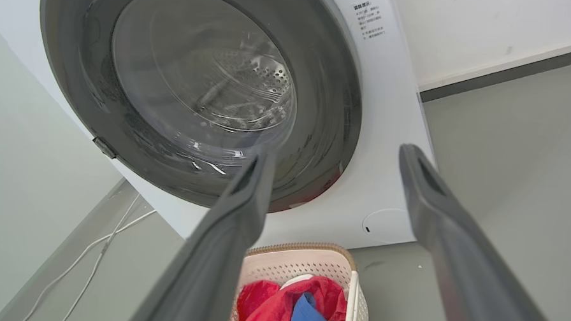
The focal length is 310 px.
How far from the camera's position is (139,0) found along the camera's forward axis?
435 millimetres

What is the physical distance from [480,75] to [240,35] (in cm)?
83.5

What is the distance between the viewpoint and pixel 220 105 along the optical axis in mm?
574

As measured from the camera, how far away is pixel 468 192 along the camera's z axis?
2.307 feet

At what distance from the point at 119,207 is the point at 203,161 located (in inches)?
41.04

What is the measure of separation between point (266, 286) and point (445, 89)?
82.0 centimetres

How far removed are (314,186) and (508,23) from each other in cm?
80.9

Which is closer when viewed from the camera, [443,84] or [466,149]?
[466,149]

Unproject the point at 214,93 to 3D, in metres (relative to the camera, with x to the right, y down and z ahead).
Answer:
(-0.122, -0.116, 0.558)

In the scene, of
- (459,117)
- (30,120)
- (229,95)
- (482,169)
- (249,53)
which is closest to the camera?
(249,53)

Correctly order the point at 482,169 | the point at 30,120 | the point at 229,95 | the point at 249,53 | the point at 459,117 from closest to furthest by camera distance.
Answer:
the point at 249,53, the point at 229,95, the point at 482,169, the point at 459,117, the point at 30,120

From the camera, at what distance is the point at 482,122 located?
84.7 centimetres

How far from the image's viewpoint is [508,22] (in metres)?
0.813

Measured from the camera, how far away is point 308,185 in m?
0.518

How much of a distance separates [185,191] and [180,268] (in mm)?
581

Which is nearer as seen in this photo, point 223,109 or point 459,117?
point 223,109

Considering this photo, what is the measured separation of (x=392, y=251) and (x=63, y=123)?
1282mm

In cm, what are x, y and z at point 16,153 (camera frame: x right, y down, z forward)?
(-90.0, -2.6, 116.9)

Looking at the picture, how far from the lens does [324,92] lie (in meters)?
0.405

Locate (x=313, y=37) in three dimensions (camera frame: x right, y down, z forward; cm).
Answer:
(3.2, -14.3, 35.6)

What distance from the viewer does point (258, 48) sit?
464 millimetres

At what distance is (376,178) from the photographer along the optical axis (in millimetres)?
545
